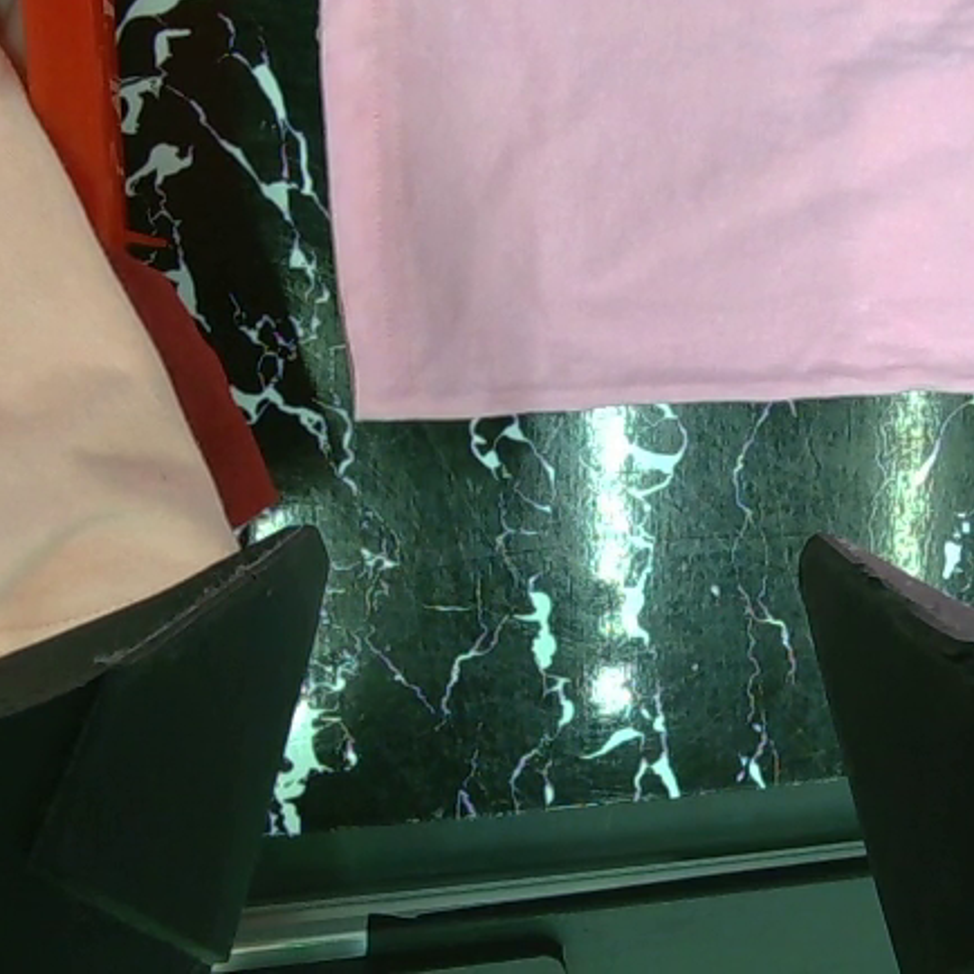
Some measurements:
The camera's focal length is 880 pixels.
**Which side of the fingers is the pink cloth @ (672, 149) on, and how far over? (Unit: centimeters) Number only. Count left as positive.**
-3.3

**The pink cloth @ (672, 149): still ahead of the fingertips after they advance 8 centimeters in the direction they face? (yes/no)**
Yes

